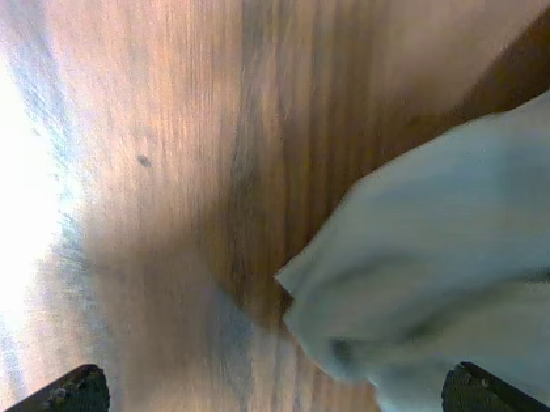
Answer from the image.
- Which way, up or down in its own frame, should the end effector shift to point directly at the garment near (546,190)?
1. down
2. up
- 2. up
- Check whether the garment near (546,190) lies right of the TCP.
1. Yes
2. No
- 1. Yes
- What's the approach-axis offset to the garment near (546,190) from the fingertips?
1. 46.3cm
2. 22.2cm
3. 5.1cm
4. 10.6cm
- 3. 5.1cm
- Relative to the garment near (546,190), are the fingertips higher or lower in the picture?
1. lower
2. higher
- 1. lower
